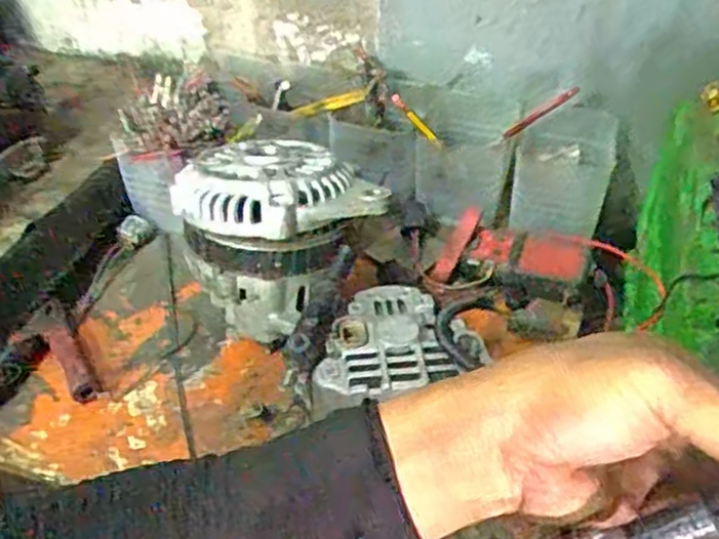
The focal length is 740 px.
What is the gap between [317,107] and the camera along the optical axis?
2.463ft

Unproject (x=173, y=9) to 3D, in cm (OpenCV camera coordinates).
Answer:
(-21.1, -29.6, 84.0)

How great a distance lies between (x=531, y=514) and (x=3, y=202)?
0.507m

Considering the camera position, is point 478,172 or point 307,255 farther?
point 478,172

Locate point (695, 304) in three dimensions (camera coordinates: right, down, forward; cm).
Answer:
(21.7, 2.3, 47.6)

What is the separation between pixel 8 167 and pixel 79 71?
0.743 ft

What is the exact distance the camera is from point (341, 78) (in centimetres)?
77.9

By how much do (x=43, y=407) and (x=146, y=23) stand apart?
487 millimetres

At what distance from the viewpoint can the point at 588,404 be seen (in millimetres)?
268

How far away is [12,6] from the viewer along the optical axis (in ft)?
2.792

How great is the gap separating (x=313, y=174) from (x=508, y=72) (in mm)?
288

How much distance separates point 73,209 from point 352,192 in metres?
0.272

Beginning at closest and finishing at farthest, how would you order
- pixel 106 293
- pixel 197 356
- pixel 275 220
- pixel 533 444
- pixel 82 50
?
pixel 533 444, pixel 275 220, pixel 197 356, pixel 106 293, pixel 82 50

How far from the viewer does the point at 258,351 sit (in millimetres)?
594

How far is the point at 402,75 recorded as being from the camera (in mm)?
741

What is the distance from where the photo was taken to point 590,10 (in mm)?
701

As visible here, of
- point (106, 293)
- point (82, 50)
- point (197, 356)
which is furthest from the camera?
point (82, 50)

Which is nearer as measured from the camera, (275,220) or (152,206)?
(275,220)

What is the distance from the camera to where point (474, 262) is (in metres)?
0.659

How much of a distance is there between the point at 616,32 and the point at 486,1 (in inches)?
4.99

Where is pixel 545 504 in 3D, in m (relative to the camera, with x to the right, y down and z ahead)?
(0.072, 0.091, 0.285)

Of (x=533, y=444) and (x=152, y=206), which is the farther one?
(x=152, y=206)

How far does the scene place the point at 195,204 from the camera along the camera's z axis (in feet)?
1.781
